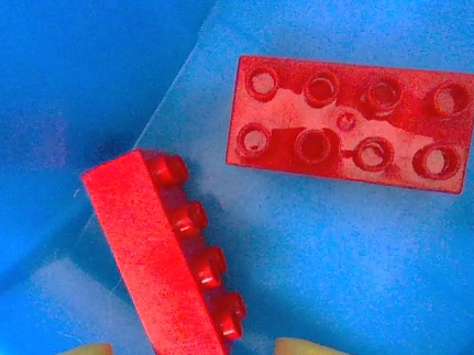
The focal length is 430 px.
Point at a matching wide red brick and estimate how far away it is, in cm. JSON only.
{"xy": [353, 139], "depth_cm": 11.7}
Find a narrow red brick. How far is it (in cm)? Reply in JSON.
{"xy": [166, 265], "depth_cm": 11.7}
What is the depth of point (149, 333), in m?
0.120
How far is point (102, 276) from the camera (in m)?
0.150
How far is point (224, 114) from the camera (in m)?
0.143
